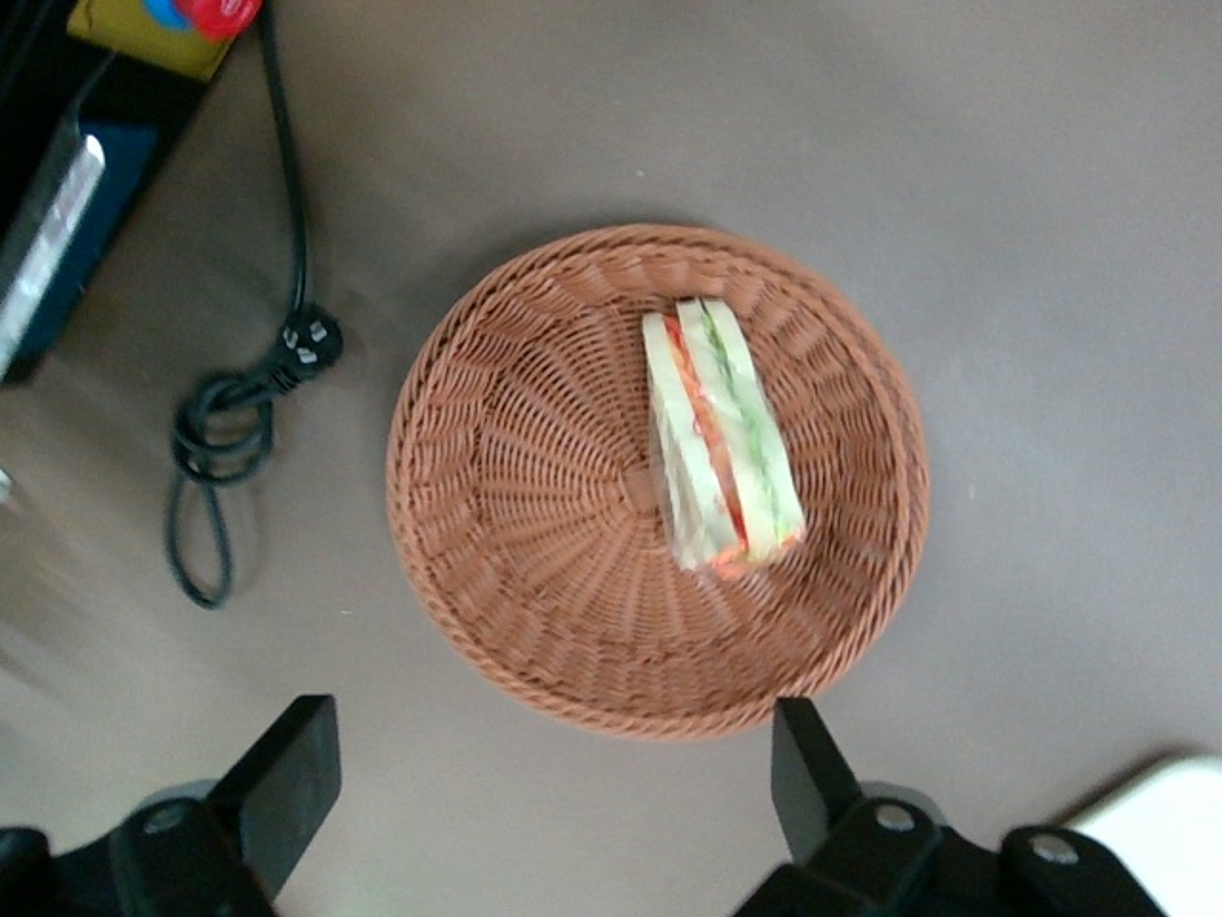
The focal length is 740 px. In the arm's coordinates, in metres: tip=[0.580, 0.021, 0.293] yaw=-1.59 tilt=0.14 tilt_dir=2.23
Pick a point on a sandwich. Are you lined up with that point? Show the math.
Sandwich: pixel (736, 516)
Spot straight below the gripper: (644, 440)
Error right in the picture: about 0.046 m
Error up in the picture: about -0.011 m
Picture right, in the arm's axes = (cos(yaw), sin(yaw)) = (cos(-1.59), sin(-1.59)) = (-0.019, -1.000)
Picture up, in the arm's axes = (-sin(yaw), cos(yaw)) = (1.000, -0.019)
Move = error right * picture right + error up * picture up = 0.046 * (-0.019, -1.000) + (-0.011) * (1.000, -0.019) = (-0.012, -0.046) m
Goal = tip + move = (0.580, 0.021) + (-0.012, -0.046) = (0.568, -0.025) m
Distance to move = sqrt((-0.012)^2 + (-0.046)^2) = 0.048 m
Lined up (within 0.02 m)? 0.048 >= 0.02, so no
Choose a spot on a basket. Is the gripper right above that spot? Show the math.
Basket: pixel (520, 478)
Spot straight below the gripper: (644, 440)
Error right in the picture: about -0.076 m
Error up in the picture: about -0.025 m
Picture right, in the arm's axes = (cos(yaw), sin(yaw)) = (cos(-1.59), sin(-1.59)) = (-0.019, -1.000)
Picture up, in the arm's axes = (-sin(yaw), cos(yaw)) = (1.000, -0.019)
Move = error right * picture right + error up * picture up = -0.076 * (-0.019, -1.000) + (-0.025) * (1.000, -0.019) = (-0.024, 0.076) m
Goal = tip + move = (0.580, 0.021) + (-0.024, 0.076) = (0.556, 0.097) m
Distance to move = sqrt((-0.024)^2 + 0.076^2) = 0.080 m
Lined up (within 0.02 m)? 0.080 >= 0.02, so no
